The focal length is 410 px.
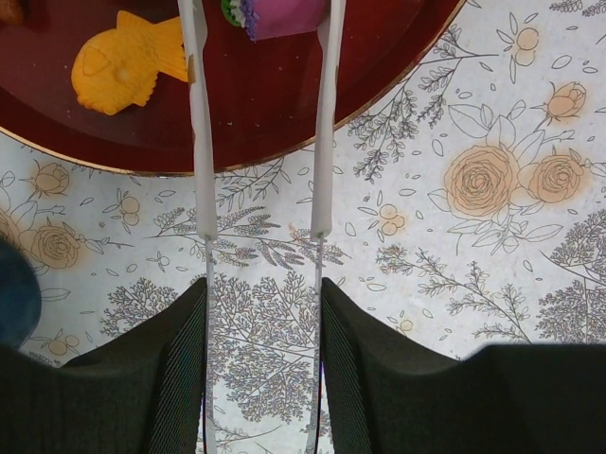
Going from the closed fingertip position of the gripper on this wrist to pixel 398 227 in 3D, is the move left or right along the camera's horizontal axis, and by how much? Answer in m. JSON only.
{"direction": "right", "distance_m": 0.066}

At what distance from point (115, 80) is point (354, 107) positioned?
0.361ft

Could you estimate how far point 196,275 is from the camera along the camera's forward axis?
0.760ft

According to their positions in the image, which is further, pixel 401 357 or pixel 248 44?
pixel 248 44

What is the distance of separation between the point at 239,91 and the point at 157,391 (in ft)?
0.535

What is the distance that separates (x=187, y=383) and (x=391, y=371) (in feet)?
0.188

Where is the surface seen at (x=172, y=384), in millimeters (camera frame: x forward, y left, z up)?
(84, 28, -33)

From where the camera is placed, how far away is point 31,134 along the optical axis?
0.183 meters

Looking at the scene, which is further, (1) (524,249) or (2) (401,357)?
(1) (524,249)

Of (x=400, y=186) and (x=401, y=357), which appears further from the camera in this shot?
(x=400, y=186)

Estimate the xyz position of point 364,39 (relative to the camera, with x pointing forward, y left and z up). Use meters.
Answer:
(0.198, -0.029, 0.090)

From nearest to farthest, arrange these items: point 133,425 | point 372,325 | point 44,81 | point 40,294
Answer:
point 133,425
point 372,325
point 44,81
point 40,294

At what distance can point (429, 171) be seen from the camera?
223mm

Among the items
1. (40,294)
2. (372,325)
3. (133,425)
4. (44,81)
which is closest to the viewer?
(133,425)

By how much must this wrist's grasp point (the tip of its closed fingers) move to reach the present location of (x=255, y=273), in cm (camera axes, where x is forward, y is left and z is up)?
(8.5, 1.4, -0.7)

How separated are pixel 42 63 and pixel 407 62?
176mm

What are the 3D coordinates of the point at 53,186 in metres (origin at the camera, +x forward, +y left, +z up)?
(0.213, 0.137, 0.022)

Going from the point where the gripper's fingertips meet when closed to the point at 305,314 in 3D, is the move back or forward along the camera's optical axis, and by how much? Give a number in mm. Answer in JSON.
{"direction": "forward", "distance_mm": 94}

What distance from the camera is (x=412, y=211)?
229 mm

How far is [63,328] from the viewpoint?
237mm

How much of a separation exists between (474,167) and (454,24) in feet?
0.238

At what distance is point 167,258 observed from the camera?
0.228m

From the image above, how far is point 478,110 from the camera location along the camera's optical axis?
0.708ft

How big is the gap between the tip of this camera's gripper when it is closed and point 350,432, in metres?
0.070

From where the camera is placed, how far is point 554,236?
0.780 feet

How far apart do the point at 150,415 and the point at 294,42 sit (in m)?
0.180

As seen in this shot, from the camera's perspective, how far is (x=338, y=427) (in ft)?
0.338
